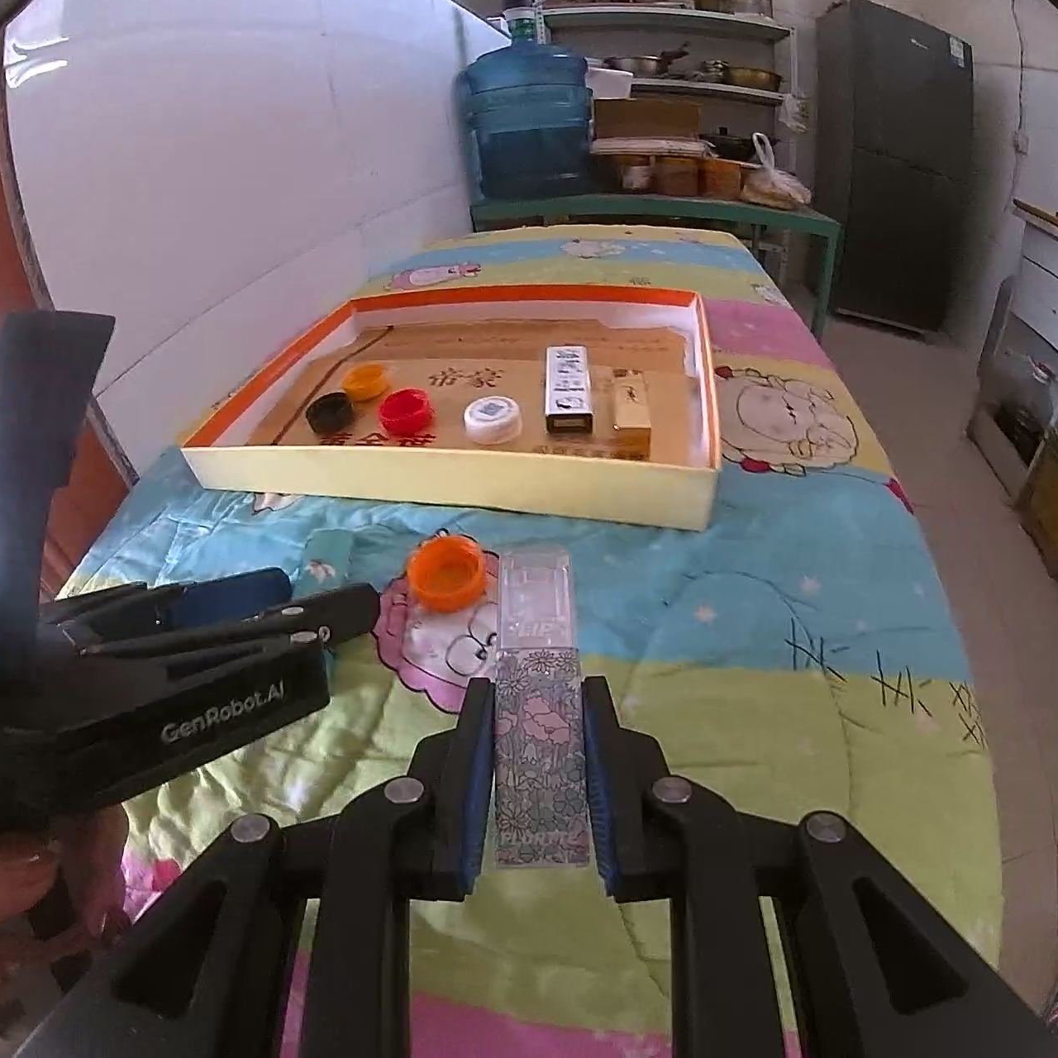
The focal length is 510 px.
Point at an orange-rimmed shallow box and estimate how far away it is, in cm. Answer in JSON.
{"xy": [685, 470], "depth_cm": 19.2}
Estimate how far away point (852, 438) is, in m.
0.255
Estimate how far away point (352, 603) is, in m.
0.175
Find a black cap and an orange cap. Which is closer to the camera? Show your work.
Black cap: at (331, 410), depth ≈ 28.7 cm
Orange cap: at (446, 567), depth ≈ 20.6 cm
Depths: 20.6 < 28.7
Closer: orange cap
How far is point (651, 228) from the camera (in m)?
0.660
